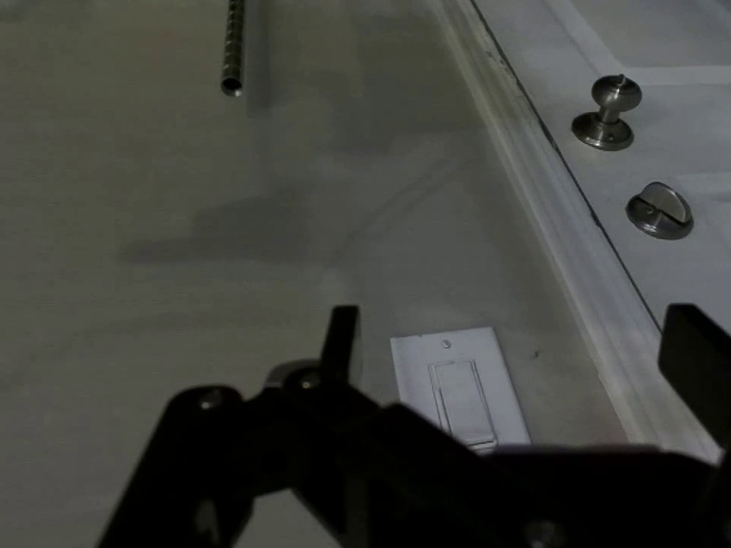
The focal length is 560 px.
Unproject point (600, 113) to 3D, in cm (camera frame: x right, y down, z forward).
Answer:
(25.7, -17.6, 59.3)

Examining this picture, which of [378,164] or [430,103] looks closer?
[378,164]

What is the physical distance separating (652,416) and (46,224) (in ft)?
1.614

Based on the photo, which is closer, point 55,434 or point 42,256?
point 55,434

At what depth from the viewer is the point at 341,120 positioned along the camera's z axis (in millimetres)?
594

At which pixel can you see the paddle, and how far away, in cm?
[461, 402], 37.7 cm

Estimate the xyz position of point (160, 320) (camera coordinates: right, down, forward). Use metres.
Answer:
(-0.150, 0.035, 0.425)

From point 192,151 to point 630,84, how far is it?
0.451m

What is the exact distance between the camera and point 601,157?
0.578 metres

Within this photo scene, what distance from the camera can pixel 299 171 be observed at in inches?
21.11

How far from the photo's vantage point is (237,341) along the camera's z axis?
0.414 metres

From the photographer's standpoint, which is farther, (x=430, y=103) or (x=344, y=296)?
(x=430, y=103)

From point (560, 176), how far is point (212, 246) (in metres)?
0.337

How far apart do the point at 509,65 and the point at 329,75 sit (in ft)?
0.748

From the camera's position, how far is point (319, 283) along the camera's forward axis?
1.470 ft

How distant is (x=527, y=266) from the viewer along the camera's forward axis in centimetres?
46.2

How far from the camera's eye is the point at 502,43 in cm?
73.1

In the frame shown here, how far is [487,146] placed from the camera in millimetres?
574
